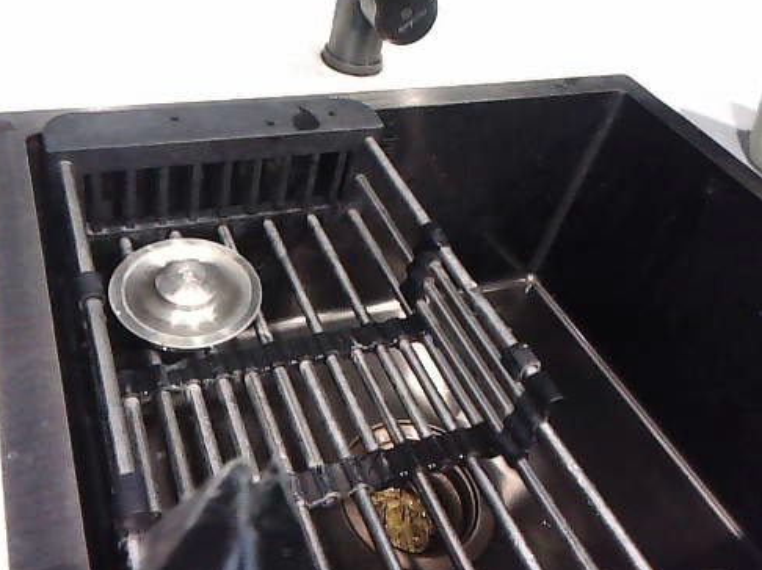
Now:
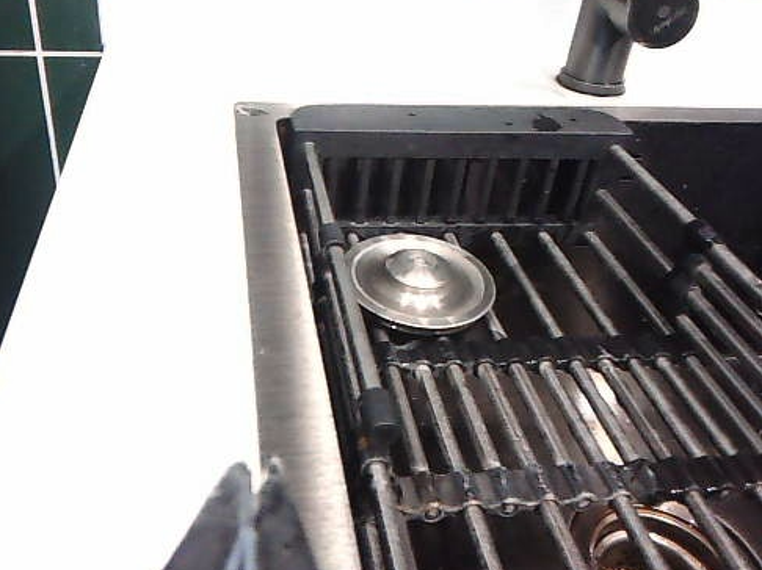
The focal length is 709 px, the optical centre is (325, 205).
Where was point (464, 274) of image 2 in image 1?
[234, 281]
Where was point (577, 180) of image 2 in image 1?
[338, 169]
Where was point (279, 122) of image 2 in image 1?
[30, 140]
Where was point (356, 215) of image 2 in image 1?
[126, 219]
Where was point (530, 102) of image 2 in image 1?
[293, 90]
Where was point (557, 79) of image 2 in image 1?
[321, 55]
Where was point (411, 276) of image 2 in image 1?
[180, 293]
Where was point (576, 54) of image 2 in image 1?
[337, 34]
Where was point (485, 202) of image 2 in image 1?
[254, 195]
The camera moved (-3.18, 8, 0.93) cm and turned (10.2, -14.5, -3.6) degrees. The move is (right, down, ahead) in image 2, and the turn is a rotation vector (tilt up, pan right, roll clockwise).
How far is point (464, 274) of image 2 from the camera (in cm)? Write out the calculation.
In image 1: (234, 281)
Lens distortion: small
Without the rotation = (234, 281) rotated by (-10.2, 14.5, 3.6) degrees = (406, 413)
Disparity in y = 413 - 274 = 139 px
Pixels from centre = 413 - 205 = 208 px
Depth = (focal length * move down - pixels from centre * move ahead) / disparity = (709 * 8 - 208 * 0.93) / 139 = (5672 - 193.44) / 139 = 5478.56 / 139 = 39.4 cm
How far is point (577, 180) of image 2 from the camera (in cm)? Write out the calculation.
In image 1: (338, 169)
Lens distortion: small
Without the rotation = (338, 169) rotated by (-10.2, 14.5, 3.6) degrees = (522, 304)
Disparity in y = 304 - 180 = 124 px
Pixels from centre = 304 - 205 = 99 px
Depth = (focal length * move down - pixels from centre * move ahead) / disparity = (709 * 8 - 99 * 0.93) / 124 = (5672 - 92.07) / 124 = 5579.93 / 124 = 45.0 cm
